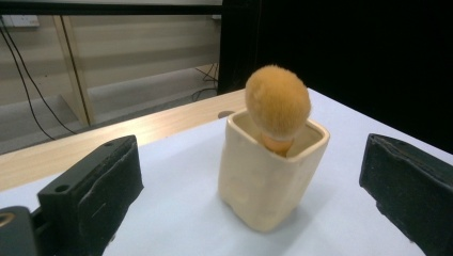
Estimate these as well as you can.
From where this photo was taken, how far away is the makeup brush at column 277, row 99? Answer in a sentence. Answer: The makeup brush at column 277, row 99 has a depth from the camera of 13.3 cm.
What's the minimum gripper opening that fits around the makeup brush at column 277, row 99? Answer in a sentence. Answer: The estimated width of the makeup brush at column 277, row 99 is 4.1 cm.
